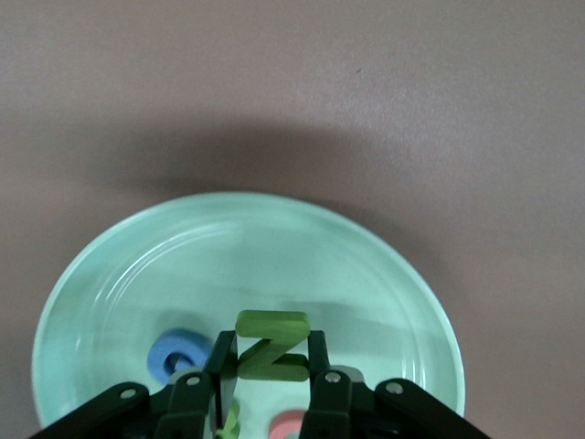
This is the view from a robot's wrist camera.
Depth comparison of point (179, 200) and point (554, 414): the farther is point (554, 414).
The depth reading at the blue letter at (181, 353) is 17.8 centimeters.
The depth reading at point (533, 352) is 17.2 centimeters.
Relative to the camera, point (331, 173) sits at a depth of 16.0 centimeters.
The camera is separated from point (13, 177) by 16.9 centimeters.
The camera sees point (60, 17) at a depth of 15.1 centimeters.
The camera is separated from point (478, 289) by 16.7 centimeters.
